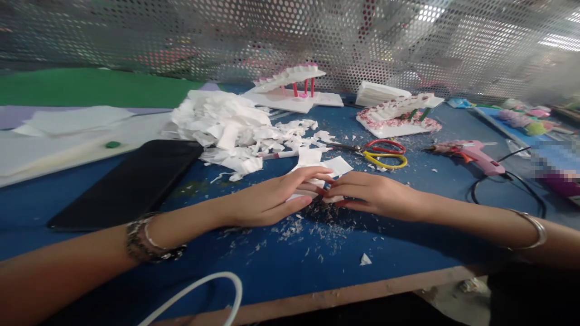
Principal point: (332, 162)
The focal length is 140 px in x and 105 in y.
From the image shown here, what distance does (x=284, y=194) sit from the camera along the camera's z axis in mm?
150

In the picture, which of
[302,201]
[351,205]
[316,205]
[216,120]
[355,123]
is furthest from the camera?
[355,123]

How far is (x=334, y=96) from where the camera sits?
0.428 metres

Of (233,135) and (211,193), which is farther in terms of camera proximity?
(233,135)

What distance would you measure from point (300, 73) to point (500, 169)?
1.627 ft

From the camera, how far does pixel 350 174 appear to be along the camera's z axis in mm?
185

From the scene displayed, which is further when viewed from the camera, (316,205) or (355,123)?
(355,123)

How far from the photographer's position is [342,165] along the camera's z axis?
0.250 metres

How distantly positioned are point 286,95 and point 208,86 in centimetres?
22.5

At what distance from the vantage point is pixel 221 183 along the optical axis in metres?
0.209

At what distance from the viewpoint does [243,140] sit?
246mm

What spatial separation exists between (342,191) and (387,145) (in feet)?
0.694

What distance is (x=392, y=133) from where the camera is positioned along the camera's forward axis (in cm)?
33.8

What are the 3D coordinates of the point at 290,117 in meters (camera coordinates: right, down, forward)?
(-0.099, -0.142, 0.341)

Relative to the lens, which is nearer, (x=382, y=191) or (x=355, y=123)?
(x=382, y=191)

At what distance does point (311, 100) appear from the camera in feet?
1.241

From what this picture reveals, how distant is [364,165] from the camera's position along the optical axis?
269 millimetres

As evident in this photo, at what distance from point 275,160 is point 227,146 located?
2.96 inches

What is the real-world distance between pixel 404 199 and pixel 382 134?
23.2 cm

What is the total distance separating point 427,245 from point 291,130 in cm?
32.5

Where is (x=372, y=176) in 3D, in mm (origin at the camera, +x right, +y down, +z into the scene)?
(46, 22, 167)

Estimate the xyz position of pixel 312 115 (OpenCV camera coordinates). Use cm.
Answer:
(-5.2, -16.0, 36.5)

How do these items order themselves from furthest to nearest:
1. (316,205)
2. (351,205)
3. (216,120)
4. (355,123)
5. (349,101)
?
(349,101)
(355,123)
(216,120)
(316,205)
(351,205)
